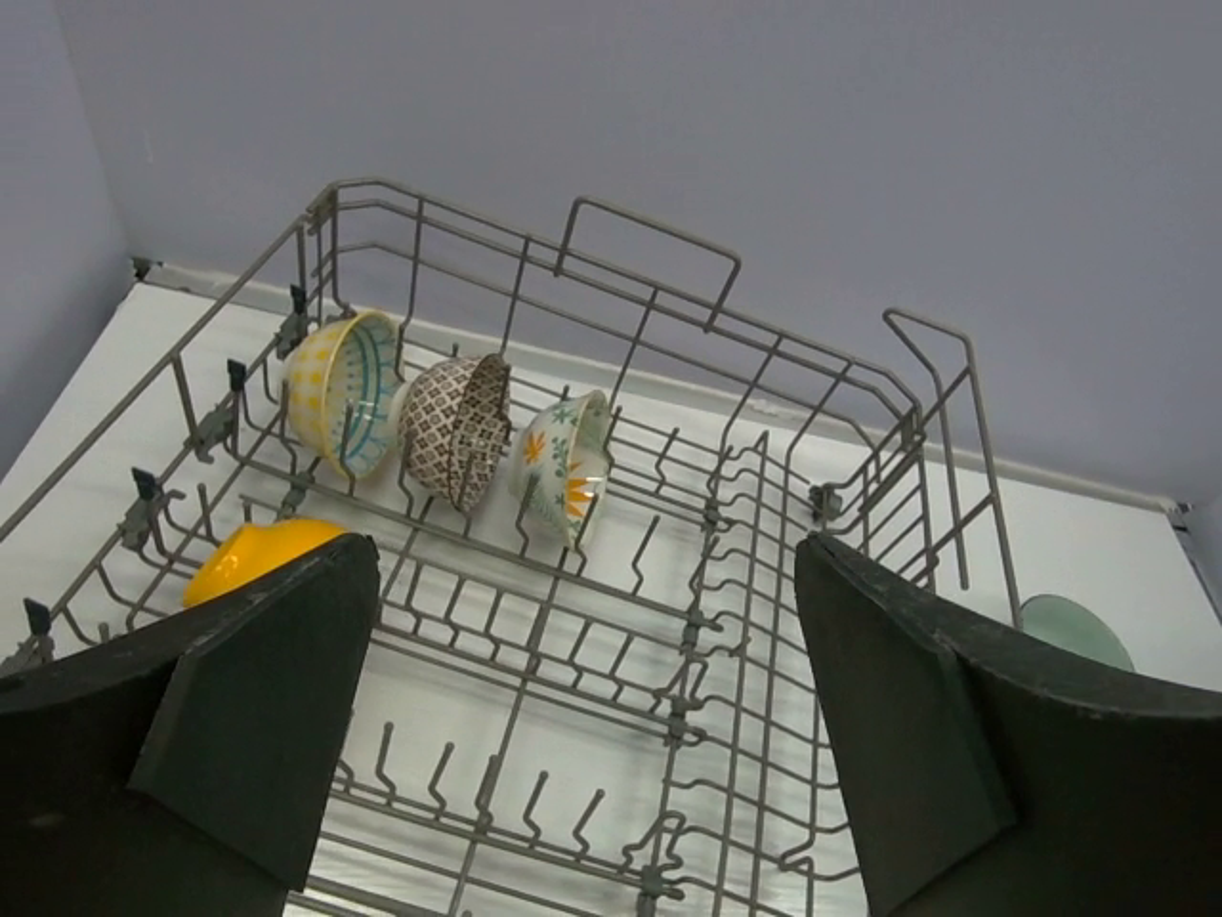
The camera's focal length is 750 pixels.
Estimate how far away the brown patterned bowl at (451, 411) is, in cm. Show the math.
Real span ≈ 9.6 cm
Edge pixels: (452, 360), (452, 503)
Span in the image = 503 - 360 = 143 px
Distance from the camera = focal length · real span / span in the image = 750 · 9.6 / 143 = 50.3 cm
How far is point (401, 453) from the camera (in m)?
0.50
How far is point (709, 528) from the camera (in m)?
0.62
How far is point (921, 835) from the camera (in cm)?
9.1
